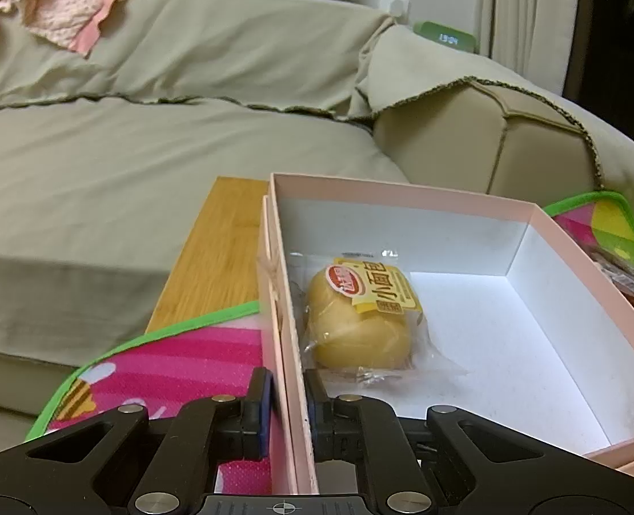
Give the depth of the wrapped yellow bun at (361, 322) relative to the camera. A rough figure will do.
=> Depth: 194 mm.
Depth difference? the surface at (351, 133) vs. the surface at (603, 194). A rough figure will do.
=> About 422 mm further away.
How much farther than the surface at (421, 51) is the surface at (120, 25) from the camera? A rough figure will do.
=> Roughly 148 mm farther from the camera.
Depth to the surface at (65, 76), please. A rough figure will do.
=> Estimated at 820 mm.
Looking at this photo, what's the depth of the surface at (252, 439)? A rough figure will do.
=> It's roughly 88 mm from the lens.
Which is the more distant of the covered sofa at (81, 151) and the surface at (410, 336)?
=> The covered sofa at (81, 151) sits farther back.
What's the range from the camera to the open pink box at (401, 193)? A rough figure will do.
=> Depth: 252 mm.
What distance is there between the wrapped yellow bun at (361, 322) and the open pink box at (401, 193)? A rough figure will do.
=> Estimated: 94 mm.
